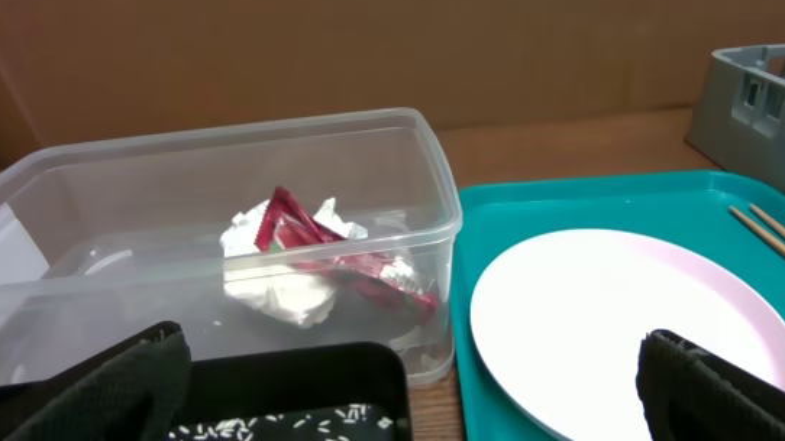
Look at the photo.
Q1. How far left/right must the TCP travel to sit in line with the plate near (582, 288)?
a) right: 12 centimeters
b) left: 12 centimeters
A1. a

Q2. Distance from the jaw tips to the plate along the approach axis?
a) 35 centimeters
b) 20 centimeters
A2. b

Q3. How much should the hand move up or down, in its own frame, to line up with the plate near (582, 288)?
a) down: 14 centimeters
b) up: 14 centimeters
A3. a

